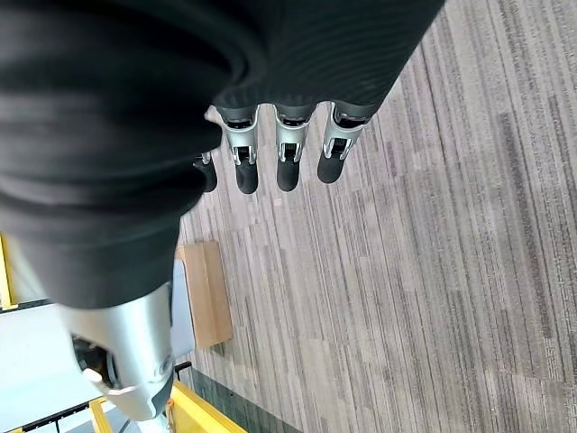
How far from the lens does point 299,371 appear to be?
893 mm

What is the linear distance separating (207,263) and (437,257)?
0.807 meters

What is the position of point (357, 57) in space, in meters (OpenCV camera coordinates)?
(0.020, -0.042, 0.069)

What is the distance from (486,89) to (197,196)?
0.559 meters

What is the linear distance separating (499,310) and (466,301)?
0.157ft

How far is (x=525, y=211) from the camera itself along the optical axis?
1.421 ft

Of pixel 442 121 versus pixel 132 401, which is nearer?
pixel 132 401

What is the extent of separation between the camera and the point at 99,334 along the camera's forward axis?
2.42 inches

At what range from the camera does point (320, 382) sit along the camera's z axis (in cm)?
83.3

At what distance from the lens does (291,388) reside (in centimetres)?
93.3

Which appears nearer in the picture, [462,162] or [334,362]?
[462,162]

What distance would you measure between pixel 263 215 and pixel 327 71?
2.761ft

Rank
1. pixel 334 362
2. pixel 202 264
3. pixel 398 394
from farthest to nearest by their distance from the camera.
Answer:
pixel 202 264, pixel 334 362, pixel 398 394

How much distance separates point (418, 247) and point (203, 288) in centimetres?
79.9

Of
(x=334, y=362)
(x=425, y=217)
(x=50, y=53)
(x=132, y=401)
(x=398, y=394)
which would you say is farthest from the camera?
(x=334, y=362)

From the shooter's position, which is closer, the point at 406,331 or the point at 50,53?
the point at 50,53

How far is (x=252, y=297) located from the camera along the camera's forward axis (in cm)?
102.3

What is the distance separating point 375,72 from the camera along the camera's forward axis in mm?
76

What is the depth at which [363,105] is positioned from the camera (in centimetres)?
9.8

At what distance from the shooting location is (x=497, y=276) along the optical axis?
47.5 centimetres

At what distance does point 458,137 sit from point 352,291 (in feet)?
1.307

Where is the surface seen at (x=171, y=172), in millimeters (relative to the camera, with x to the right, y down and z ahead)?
(-20, -11, 56)

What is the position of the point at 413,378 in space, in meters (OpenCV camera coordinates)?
(0.300, 0.321, 0.619)
